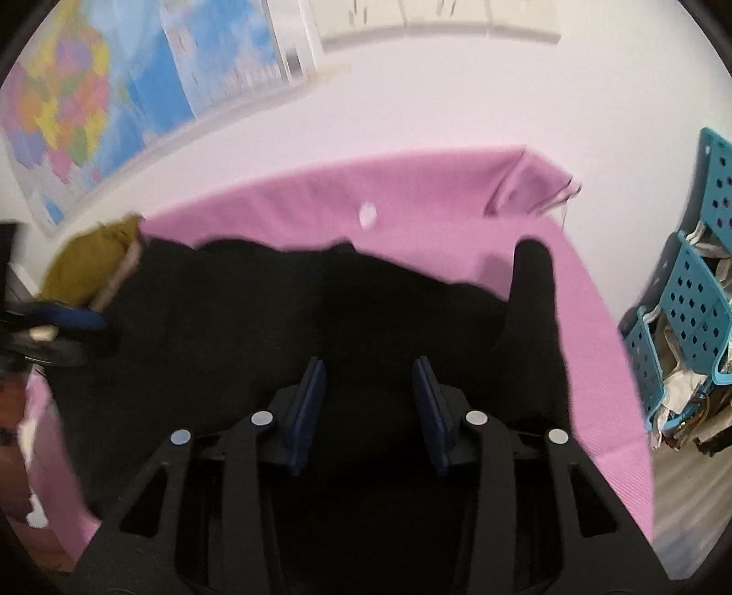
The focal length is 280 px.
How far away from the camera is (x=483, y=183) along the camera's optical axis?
29.6 cm

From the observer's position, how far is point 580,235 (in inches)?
13.64

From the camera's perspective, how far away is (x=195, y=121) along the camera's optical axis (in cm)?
25.5

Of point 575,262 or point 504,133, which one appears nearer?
point 575,262

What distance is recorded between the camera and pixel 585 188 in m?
0.288

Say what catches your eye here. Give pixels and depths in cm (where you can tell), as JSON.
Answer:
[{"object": "pink cover", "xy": [412, 202], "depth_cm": 31.9}, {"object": "mustard-yellow garment", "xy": [96, 261]}]

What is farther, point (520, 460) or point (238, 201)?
point (238, 201)

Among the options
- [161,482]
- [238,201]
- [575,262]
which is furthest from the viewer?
[238,201]

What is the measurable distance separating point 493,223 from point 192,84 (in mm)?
377

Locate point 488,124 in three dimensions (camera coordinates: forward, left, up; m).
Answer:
(0.256, -0.136, 0.198)

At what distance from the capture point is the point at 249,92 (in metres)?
0.236

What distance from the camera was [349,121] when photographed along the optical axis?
0.894 feet

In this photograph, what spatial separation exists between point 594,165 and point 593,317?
0.267 m

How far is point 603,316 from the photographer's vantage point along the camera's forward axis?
0.492 ft

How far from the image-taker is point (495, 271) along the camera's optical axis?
8.26 inches

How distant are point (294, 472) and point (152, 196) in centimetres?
47.5

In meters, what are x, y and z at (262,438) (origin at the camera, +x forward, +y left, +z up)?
(0.071, 0.030, -0.040)

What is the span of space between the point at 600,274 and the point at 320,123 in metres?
0.524
